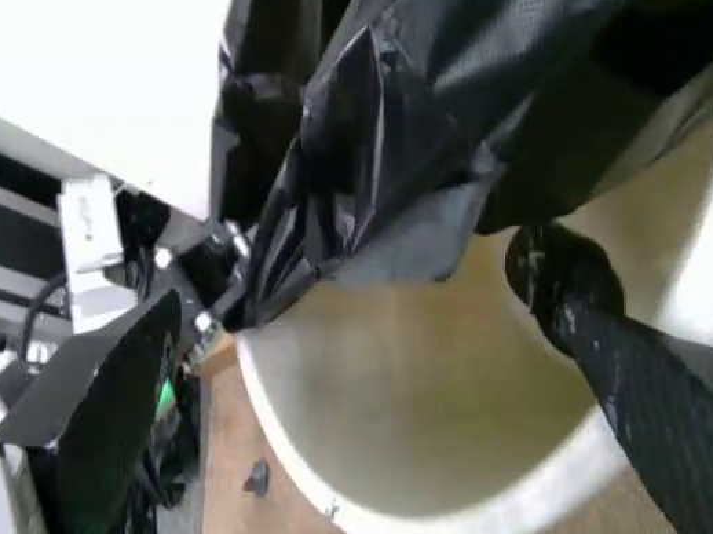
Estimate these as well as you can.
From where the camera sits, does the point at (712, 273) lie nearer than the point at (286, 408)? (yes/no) Yes
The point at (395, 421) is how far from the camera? 0.246m
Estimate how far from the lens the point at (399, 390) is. 0.263m
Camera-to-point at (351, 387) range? 0.258m
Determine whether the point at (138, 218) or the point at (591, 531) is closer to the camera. The point at (591, 531)
